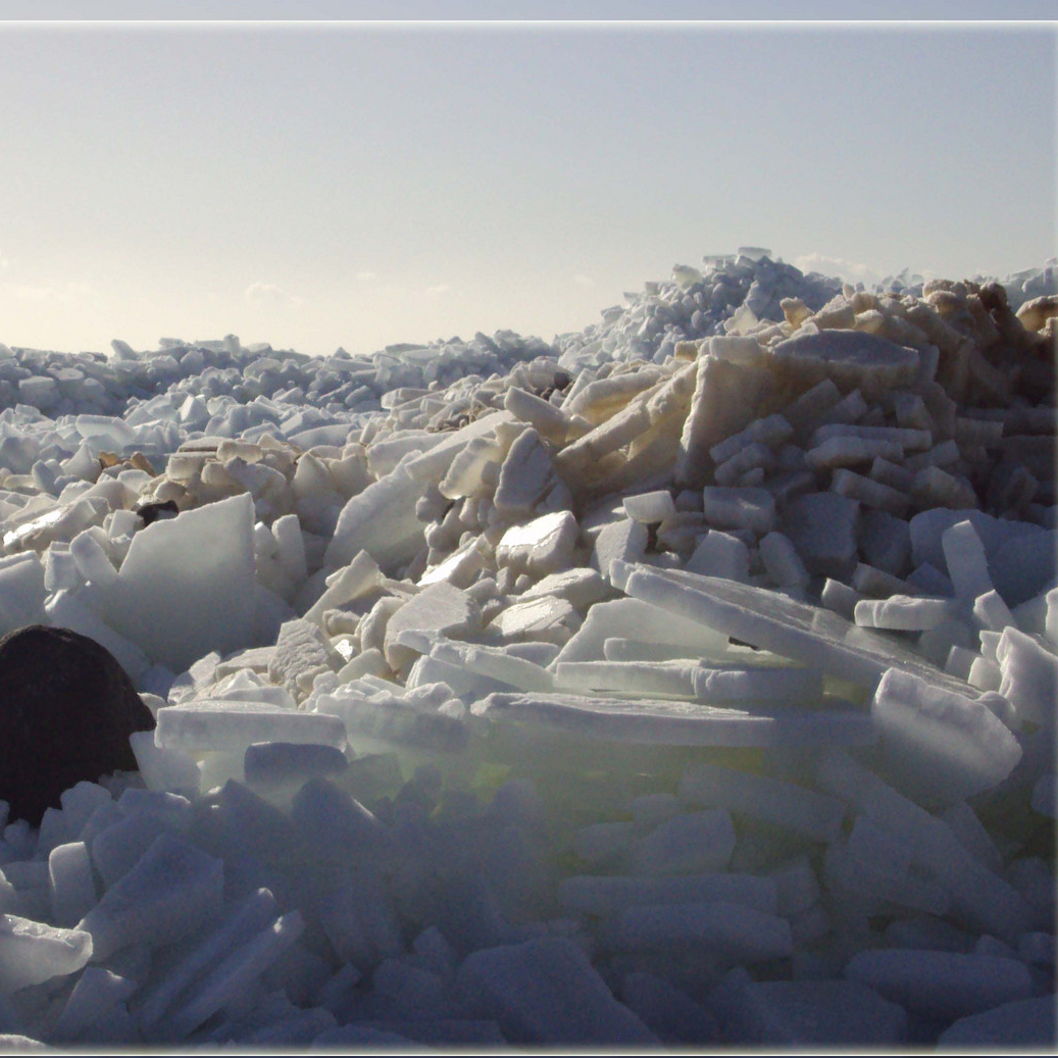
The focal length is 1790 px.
Work out how far the dark rock located at column 15, row 726 is from the camera's viewpoint. I need it in cm.
453
Which is nearer in depth, the spot at column 633, row 884 or the spot at column 814, row 367?
spot at column 633, row 884
From the camera, how far is the flat ice plate located at column 671, row 721? I need it in cm.
400
Would you say the spot at column 267, row 847 lies more than 300cm from where the camera is? Return a boolean.
true
How far away from the viewer does the spot at column 718, row 892 sit? I need it in cm.
384
How far is it from the dark rock located at column 15, row 726 over to the flat ice plate located at column 671, row 721? I need it in cm.
165
